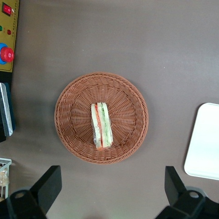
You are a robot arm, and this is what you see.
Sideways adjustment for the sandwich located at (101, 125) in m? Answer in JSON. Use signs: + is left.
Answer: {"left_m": 0.06}
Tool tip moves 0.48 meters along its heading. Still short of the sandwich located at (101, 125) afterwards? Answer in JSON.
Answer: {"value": false}
